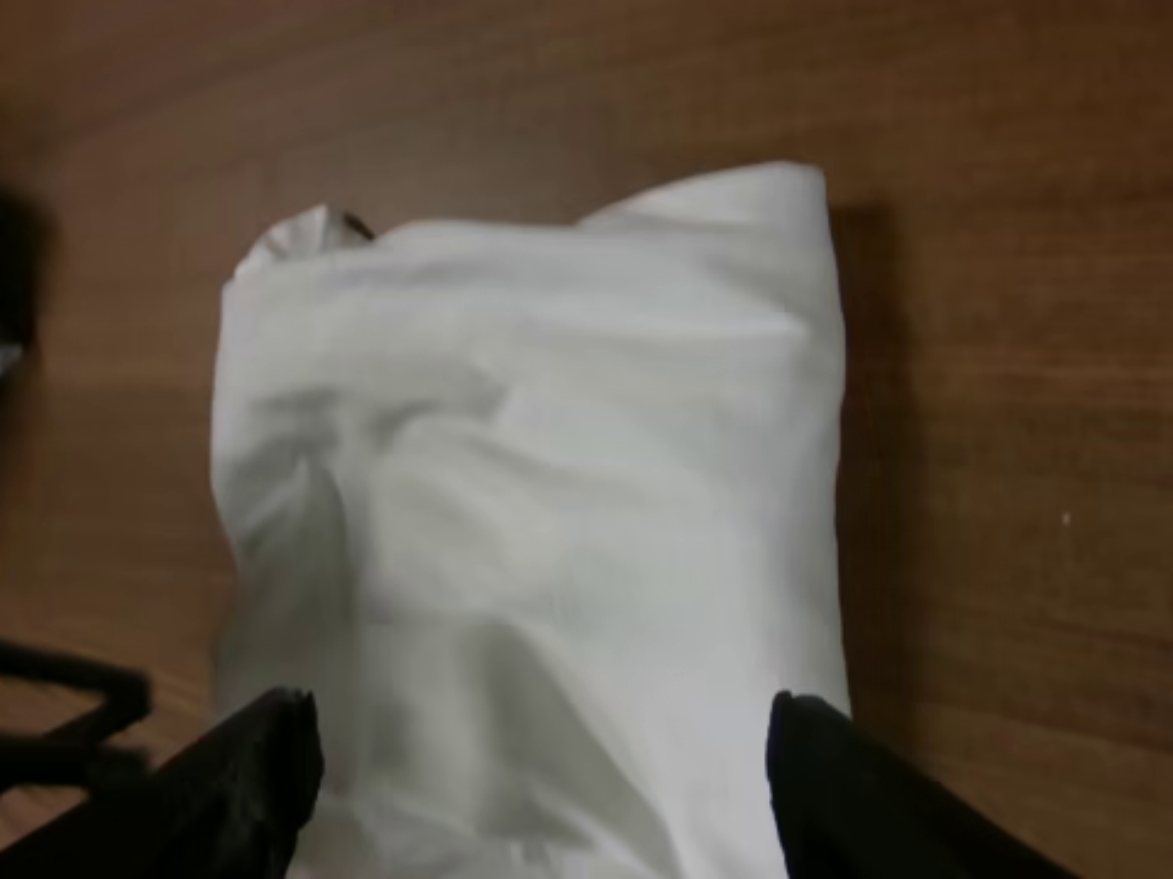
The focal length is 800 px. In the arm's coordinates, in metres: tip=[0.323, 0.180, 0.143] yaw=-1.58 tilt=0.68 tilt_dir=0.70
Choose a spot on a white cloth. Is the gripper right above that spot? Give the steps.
White cloth: pixel (526, 401)
Spot straight below the gripper: (761, 608)
Offset right in the image ≈ -0.071 m
Offset up in the image ≈ 0.056 m
Image right, in the arm's axes = (cos(yaw), sin(yaw)) = (cos(-1.58), sin(-1.58)) = (-0.009, -1.000)
Image up, in the arm's axes = (-sin(yaw), cos(yaw)) = (1.000, -0.009)
Move = offset right * image right + offset up * image up = -0.071 * (-0.009, -1.000) + 0.056 * (1.000, -0.009) = (0.057, 0.070) m
New position = tip + move = (0.323, 0.180) + (0.057, 0.070) = (0.380, 0.250) m
Distance to move = sqrt(0.057^2 + 0.070^2) = 0.090 m
Lined up (within 0.02 m)? 0.090 >= 0.02, so no
